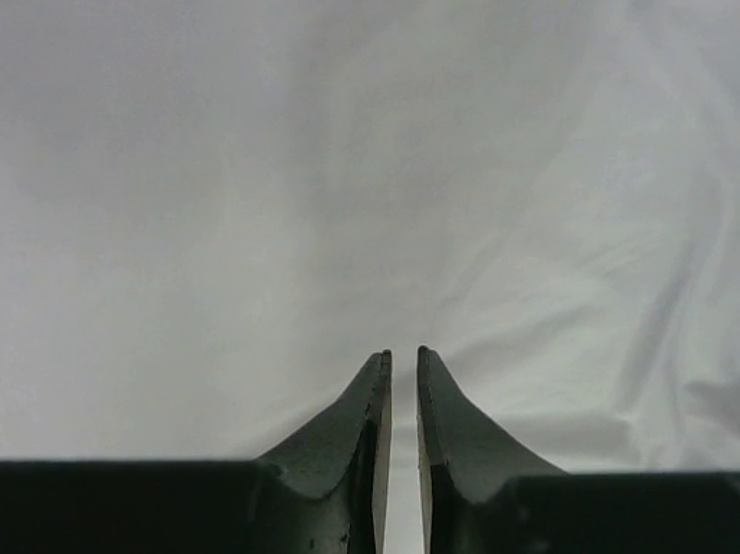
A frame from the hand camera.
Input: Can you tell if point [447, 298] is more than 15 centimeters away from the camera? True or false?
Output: true
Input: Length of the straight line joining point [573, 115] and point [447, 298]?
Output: around 8 centimeters
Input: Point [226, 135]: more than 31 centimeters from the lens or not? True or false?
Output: false
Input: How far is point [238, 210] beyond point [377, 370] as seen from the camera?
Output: around 7 centimeters
